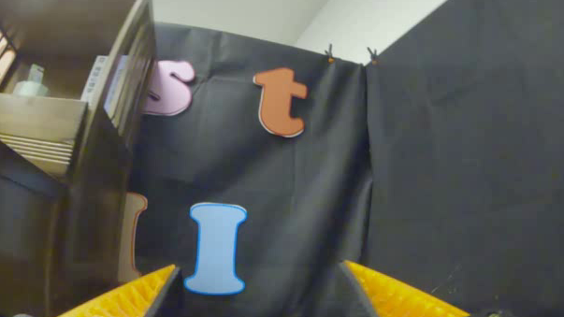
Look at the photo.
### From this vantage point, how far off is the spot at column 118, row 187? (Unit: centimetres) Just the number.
67.3

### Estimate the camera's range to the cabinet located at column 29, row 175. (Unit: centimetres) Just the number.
27.2

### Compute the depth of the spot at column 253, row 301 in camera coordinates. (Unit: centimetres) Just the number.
76.4

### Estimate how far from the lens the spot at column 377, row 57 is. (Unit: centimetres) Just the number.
108.0

